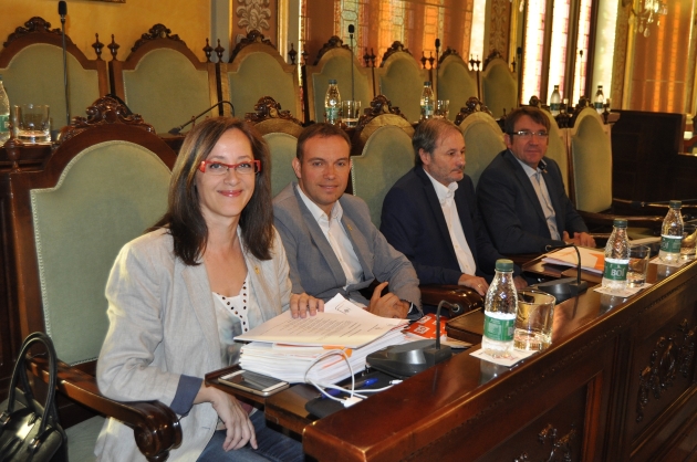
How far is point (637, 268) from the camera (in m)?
1.83
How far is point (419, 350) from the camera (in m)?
1.28
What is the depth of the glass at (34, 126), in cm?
192.0
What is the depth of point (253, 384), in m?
1.39
